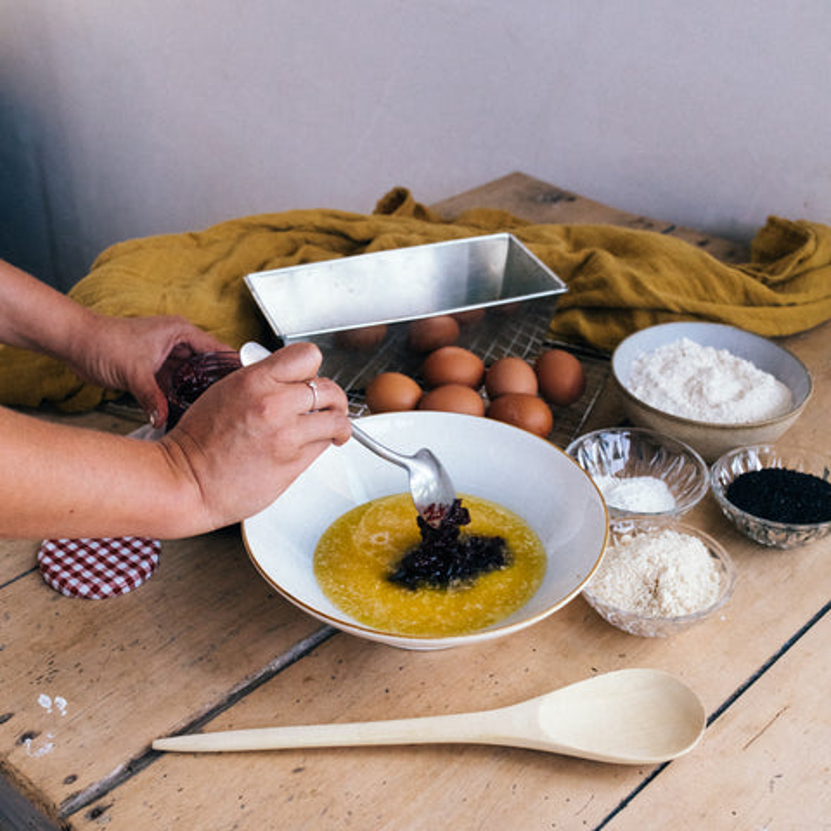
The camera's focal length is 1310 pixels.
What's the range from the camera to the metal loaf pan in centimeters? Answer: 103.4 centimeters
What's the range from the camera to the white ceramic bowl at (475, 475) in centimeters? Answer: 84.8 centimeters
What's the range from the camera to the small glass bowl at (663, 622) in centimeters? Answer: 75.8 centimeters
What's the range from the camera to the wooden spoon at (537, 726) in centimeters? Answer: 70.9 centimeters
